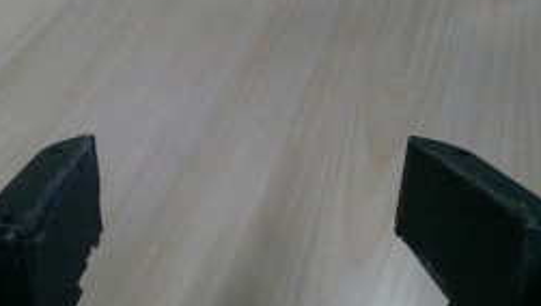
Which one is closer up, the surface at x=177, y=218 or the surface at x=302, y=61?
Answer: the surface at x=177, y=218
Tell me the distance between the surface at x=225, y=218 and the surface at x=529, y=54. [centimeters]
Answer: 17.6 centimeters
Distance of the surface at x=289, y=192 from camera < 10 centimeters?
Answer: no
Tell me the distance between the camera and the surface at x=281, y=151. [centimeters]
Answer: 18.2 centimeters
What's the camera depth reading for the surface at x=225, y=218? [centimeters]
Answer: 16.2 centimeters
